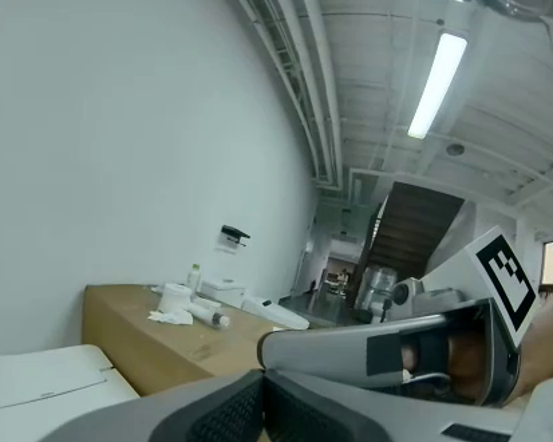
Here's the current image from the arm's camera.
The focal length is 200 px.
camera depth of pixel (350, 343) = 9.0cm
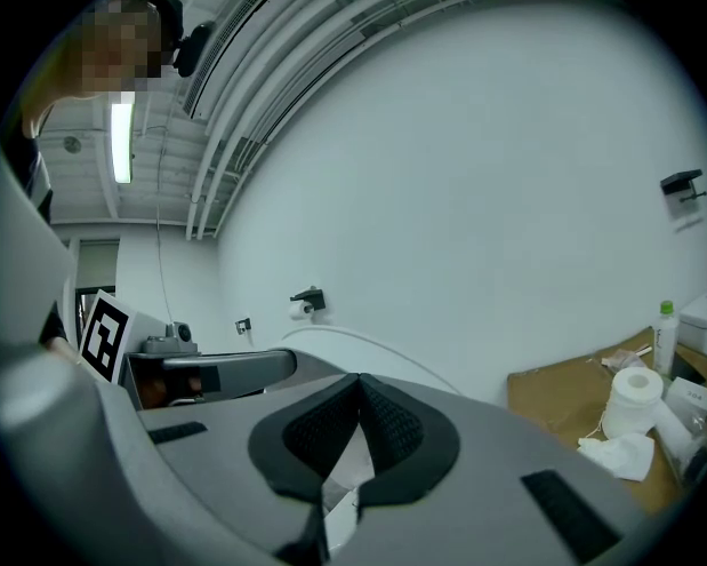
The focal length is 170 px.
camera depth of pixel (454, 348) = 50.1cm
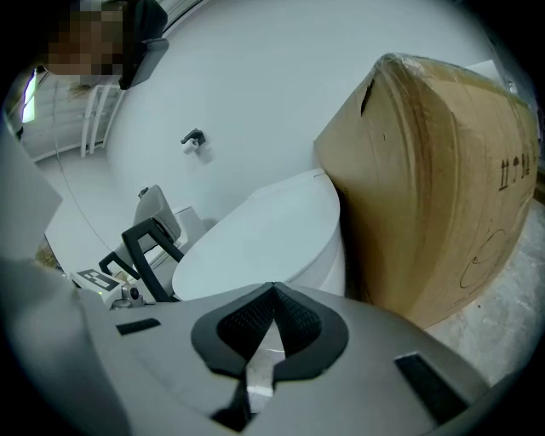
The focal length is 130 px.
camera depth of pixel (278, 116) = 68.9cm
